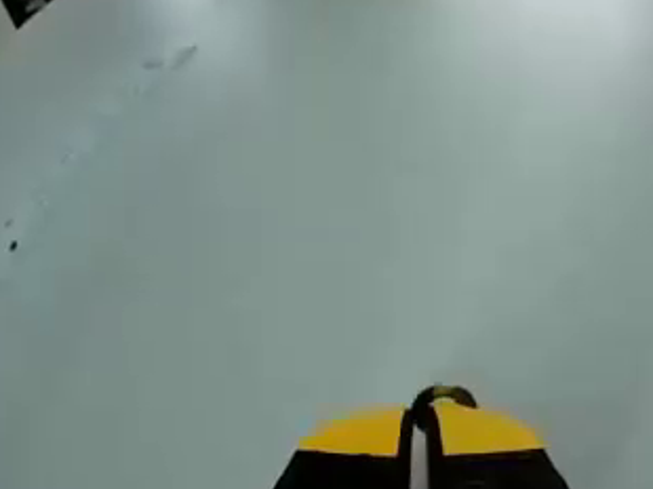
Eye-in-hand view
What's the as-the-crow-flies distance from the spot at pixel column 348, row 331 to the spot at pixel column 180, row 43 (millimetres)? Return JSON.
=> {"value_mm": 366}
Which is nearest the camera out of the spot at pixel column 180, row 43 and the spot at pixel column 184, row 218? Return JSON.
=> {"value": "spot at pixel column 184, row 218"}
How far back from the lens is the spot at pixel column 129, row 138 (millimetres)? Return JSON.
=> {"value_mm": 346}
